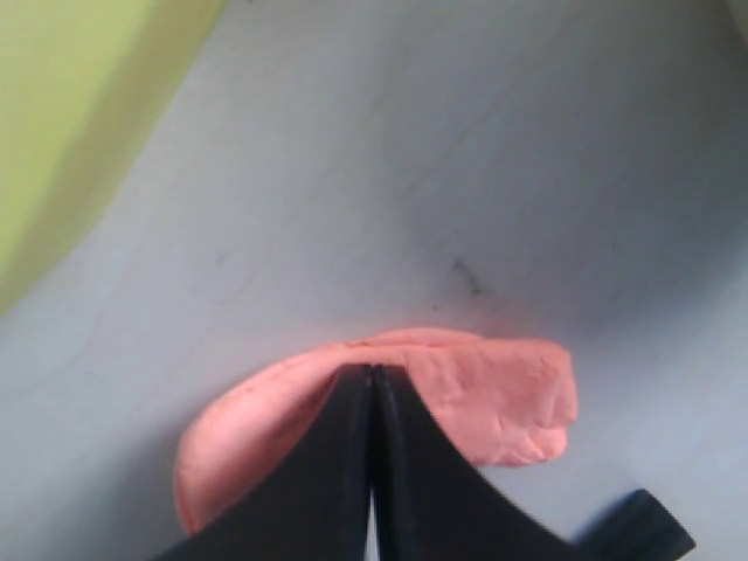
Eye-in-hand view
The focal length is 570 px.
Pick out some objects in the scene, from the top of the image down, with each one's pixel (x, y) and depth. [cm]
- yellow object: [84, 84], 9.0 cm
- pink cloth: [500, 402], 11.9 cm
- black plastic object: [641, 528], 14.1 cm

